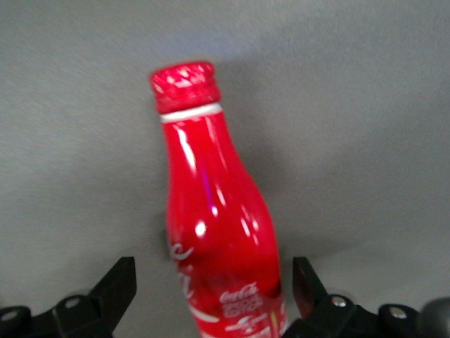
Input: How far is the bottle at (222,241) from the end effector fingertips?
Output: 1.4 inches.
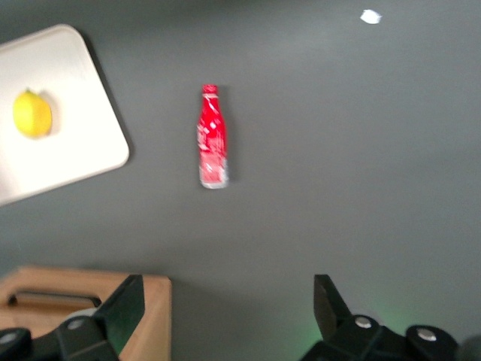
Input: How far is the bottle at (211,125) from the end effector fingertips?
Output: 16.2 inches.
